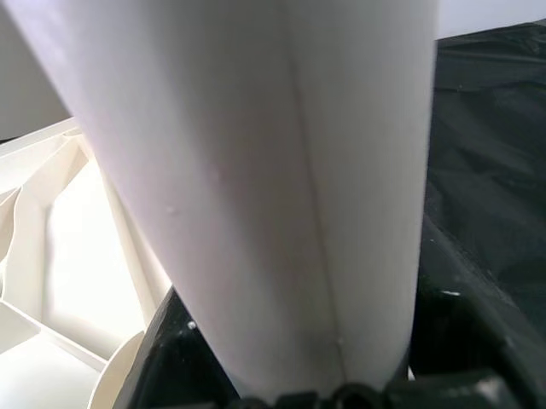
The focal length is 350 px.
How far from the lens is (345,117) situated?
0.048 meters

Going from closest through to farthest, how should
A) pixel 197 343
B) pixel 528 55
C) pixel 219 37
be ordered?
pixel 219 37, pixel 197 343, pixel 528 55

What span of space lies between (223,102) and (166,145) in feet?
0.035

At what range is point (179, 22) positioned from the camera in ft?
0.136

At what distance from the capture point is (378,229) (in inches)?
2.25

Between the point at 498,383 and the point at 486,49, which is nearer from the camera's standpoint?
the point at 498,383

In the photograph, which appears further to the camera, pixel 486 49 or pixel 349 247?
pixel 486 49

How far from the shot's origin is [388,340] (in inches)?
2.38

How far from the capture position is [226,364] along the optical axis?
62 millimetres

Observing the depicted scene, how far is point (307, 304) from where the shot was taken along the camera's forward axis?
0.060 meters

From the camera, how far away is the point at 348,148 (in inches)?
1.95

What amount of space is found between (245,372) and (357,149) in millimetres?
43

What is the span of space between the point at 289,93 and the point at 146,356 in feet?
0.167

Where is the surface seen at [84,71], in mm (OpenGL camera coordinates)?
(-26, 18, -47)

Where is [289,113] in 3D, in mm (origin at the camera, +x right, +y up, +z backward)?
(2, 12, -46)

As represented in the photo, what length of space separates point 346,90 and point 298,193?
0.016 metres

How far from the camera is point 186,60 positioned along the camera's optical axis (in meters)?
0.043

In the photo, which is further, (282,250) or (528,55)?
(528,55)

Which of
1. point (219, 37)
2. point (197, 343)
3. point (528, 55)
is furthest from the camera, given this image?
point (528, 55)

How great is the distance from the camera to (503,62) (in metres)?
0.363

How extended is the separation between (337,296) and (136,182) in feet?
0.127

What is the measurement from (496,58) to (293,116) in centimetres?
42.0

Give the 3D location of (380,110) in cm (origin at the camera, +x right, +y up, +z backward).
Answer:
(1.5, 1.3, -4.9)
